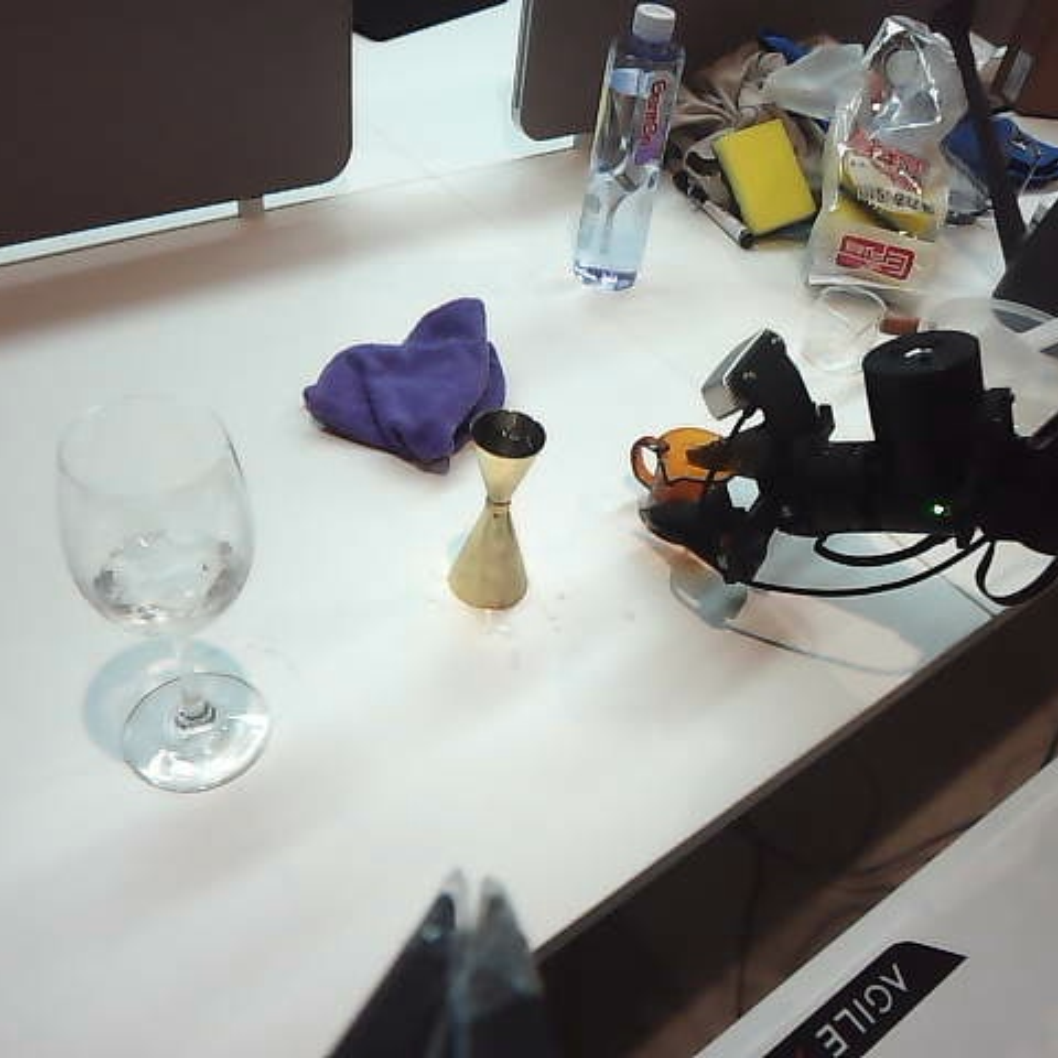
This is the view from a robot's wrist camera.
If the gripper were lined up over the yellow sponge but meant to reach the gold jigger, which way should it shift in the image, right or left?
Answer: left
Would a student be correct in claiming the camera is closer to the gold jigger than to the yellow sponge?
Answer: yes
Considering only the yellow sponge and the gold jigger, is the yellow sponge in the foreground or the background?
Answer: the background
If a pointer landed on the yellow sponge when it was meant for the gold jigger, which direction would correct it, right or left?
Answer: left
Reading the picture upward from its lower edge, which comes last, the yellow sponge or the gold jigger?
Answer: the yellow sponge
